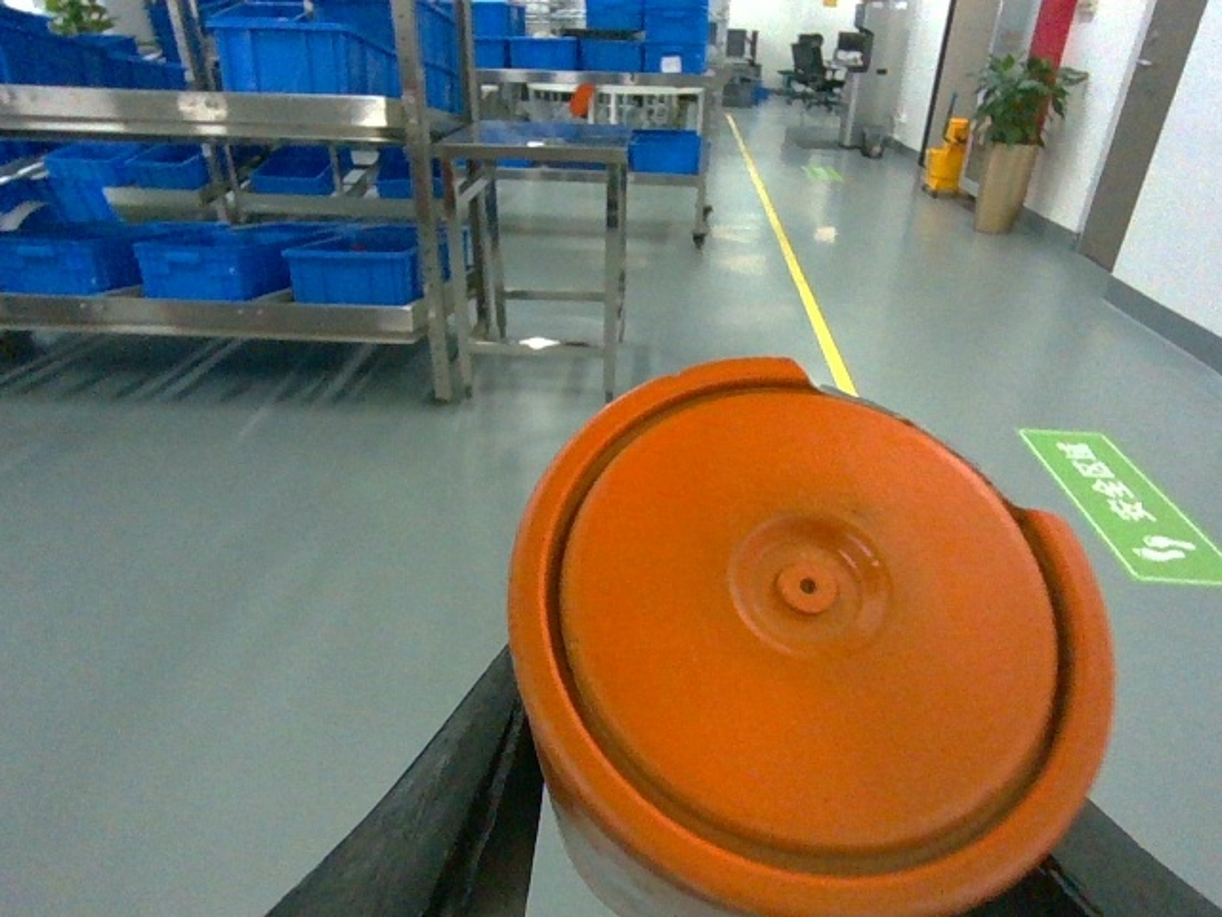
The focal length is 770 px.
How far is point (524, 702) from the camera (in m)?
0.066
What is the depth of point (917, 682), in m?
0.065
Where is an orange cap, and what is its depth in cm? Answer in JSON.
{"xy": [816, 667], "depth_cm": 6.5}
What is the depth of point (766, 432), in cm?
6.9
